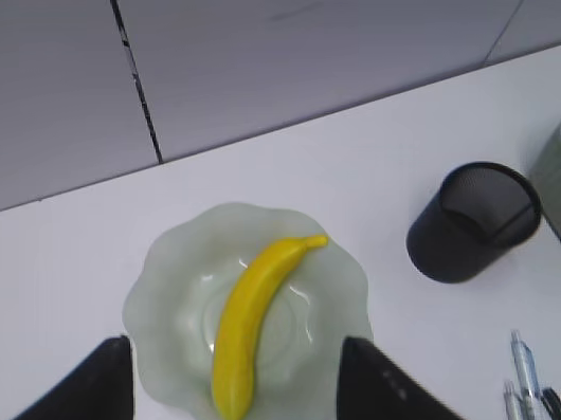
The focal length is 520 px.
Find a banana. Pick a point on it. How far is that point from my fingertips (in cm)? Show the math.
Where the fingertips would meet: at (234, 386), depth ~ 12.0 cm
Banana: at (248, 318), depth ~ 46.7 cm
Ahead = object depth - fingertip depth = 46.7 - 12.0 = 34.7 cm
Right of the fingertips ~ 2.0 cm
Down from the fingertips ~ 4.2 cm
Distance = sqrt(ahead**2 + right**2 + down**2) = sqrt(34.7**2 + 2.0**2 + 4.2**2) = 35.0 cm
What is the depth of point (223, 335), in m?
0.462
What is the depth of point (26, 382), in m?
0.496
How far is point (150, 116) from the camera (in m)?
0.510
